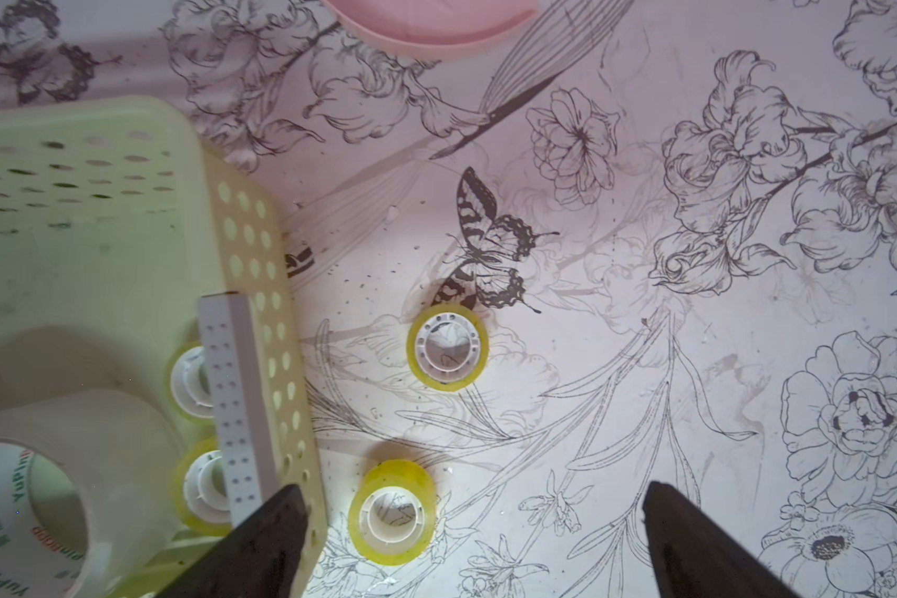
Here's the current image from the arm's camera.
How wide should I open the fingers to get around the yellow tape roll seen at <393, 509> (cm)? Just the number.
5
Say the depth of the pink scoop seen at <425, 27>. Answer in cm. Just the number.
20
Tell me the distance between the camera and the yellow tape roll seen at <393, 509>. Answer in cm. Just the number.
21
